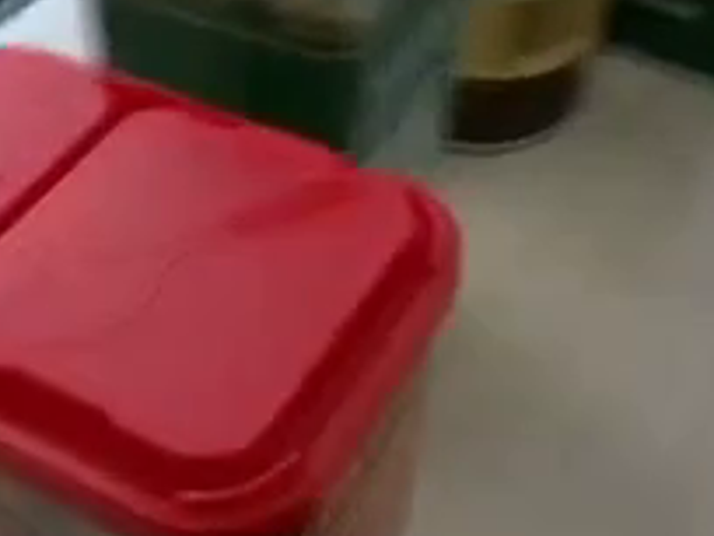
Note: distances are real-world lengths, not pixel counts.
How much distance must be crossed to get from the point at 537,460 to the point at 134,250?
0.106 metres

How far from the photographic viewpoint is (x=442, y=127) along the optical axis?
0.236 metres

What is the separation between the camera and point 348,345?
0.098m

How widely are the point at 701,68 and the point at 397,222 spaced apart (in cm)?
17.8

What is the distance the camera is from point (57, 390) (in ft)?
0.297

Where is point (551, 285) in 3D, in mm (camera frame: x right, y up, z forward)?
(36, -4, 218)

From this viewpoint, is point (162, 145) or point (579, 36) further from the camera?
point (579, 36)

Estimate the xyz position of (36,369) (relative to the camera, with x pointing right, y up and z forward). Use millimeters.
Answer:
(-27, -8, 92)

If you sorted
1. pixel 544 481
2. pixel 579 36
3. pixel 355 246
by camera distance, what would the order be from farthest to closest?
pixel 579 36, pixel 544 481, pixel 355 246

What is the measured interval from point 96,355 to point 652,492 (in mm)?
121

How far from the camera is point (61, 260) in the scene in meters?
0.101

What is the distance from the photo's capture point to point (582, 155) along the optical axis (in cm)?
24.5

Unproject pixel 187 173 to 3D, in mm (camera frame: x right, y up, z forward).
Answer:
(-17, 9, 111)

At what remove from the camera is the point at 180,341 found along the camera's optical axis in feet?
0.314

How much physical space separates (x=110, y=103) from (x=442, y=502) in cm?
9.3

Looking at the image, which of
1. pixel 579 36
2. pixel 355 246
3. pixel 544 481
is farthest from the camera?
pixel 579 36

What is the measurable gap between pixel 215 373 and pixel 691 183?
169 millimetres

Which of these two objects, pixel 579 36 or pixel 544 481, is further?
pixel 579 36

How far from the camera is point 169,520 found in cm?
8.7

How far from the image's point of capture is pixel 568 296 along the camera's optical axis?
217 millimetres

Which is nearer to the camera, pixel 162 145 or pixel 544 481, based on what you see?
pixel 162 145

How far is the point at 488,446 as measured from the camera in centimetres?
19.1

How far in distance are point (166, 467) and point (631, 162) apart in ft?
0.578
